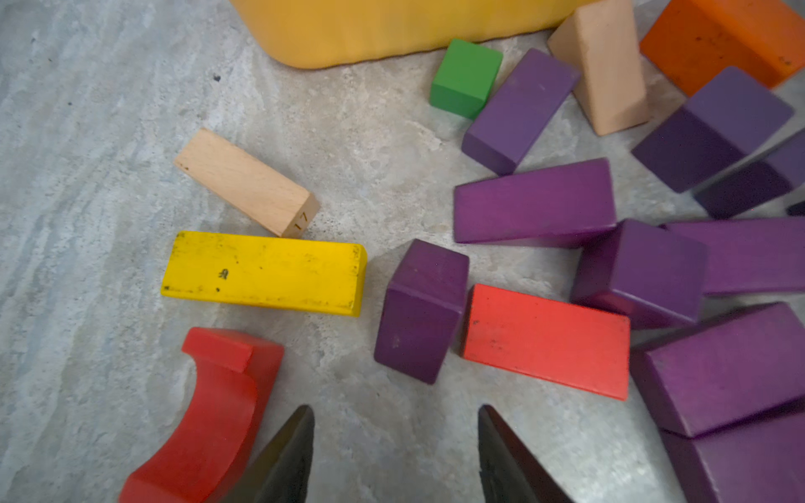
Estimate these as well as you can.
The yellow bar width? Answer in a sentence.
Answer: The yellow bar is approximately 29mm in width.
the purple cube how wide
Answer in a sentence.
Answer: The true width of the purple cube is 30mm.
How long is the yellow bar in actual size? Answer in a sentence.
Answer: The maximum extent of the yellow bar is roughly 91mm.
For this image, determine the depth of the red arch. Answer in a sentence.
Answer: The distance from the camera to the red arch is 113mm.
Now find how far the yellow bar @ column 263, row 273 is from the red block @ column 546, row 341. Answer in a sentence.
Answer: The vector from the red block to the yellow bar has a length of 121mm.
